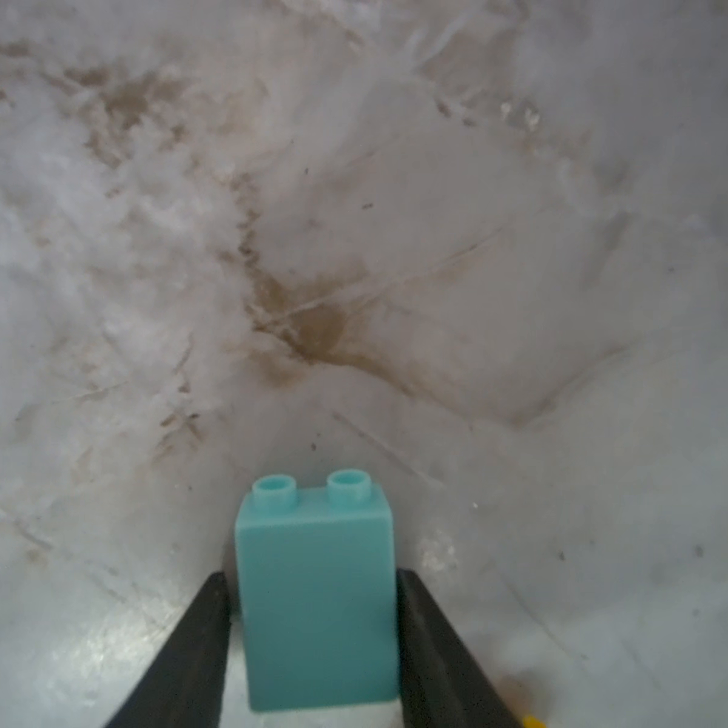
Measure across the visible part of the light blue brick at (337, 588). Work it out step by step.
Actual size ≈ 3.1 cm
Opposite edges: (239, 595), (395, 584)
Apparent size = sqrt((395 - 239)^2 + (595 - 584)^2) = 156 px
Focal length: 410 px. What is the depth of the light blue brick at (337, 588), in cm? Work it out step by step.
Distance = focal length * actual size / apparent size = 410 * 3.1 / 156 = 8.1 cm
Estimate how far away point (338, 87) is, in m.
0.088
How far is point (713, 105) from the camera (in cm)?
9.0
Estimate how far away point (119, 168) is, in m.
0.089
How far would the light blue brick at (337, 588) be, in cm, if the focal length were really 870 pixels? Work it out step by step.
Distance = focal length * actual size / apparent size = 870 * 3.1 / 156 = 17.3 cm
